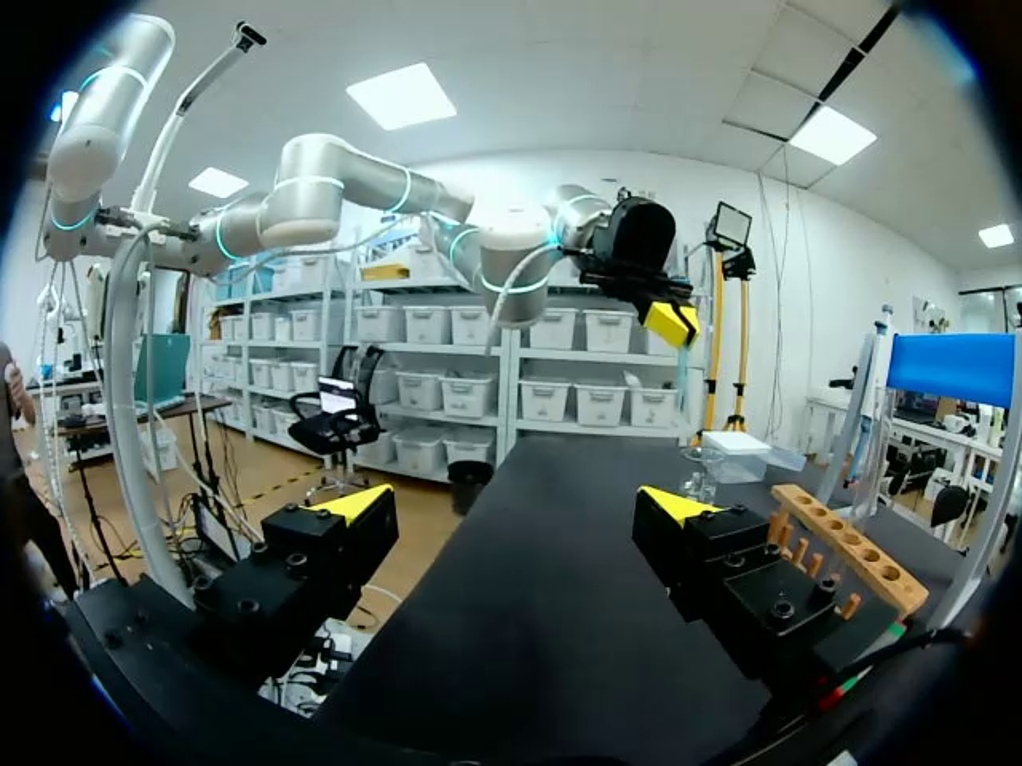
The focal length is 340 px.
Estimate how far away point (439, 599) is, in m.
0.239
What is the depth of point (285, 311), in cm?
265.6
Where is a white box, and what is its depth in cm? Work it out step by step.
Pixel: (609, 327)
Endpoints: (608, 310), (608, 351)
Apparent size = 351 - 310 = 41 px
Physical size ≈ 23.5 cm
Depth = focal length × physical size / apparent size = 340 × 23.5 / 41 = 194.9 cm
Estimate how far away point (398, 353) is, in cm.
248.1
